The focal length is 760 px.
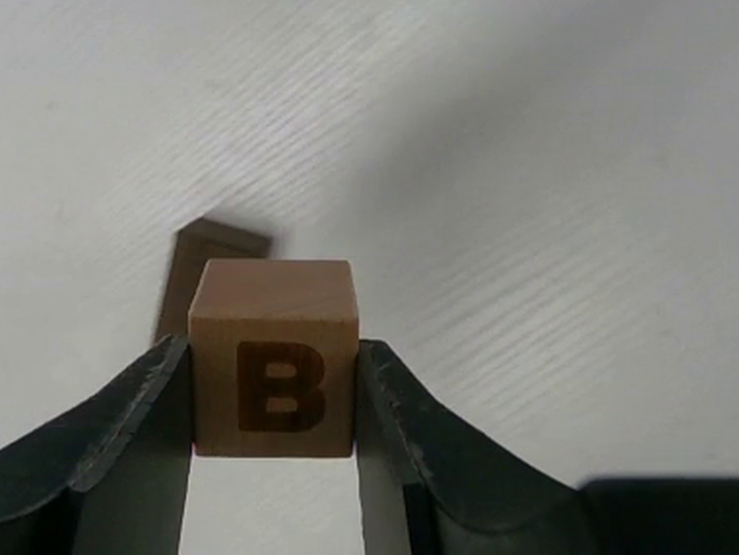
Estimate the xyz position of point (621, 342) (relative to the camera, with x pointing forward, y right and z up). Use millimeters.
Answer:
(282, 90, -23)

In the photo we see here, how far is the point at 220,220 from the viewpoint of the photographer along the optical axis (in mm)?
276

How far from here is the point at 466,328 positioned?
0.928ft

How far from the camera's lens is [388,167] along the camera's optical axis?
10.65 inches

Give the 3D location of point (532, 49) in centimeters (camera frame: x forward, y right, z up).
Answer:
(26.0, 5.5, 7.7)

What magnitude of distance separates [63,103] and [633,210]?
208 millimetres

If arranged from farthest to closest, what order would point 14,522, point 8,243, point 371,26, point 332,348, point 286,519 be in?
point 286,519
point 8,243
point 371,26
point 332,348
point 14,522

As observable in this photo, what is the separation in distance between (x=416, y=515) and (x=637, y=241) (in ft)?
0.733

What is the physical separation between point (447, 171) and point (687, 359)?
4.35 inches

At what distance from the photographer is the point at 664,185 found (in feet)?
0.881

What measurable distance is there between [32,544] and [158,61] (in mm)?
233

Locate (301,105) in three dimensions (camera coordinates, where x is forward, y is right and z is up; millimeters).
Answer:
(267, -24, 61)

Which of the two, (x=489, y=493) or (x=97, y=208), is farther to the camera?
(x=97, y=208)

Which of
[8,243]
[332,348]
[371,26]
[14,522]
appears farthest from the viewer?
[8,243]

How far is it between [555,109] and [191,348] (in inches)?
6.94

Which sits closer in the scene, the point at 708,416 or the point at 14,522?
the point at 14,522

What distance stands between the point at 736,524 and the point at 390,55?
0.800 feet

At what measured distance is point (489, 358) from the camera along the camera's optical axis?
28.5 centimetres

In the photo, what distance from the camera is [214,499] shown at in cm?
30.4

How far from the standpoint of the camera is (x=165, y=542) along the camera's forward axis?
11.5 centimetres

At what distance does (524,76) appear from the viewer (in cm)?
26.2

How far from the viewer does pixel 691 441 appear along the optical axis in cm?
29.0
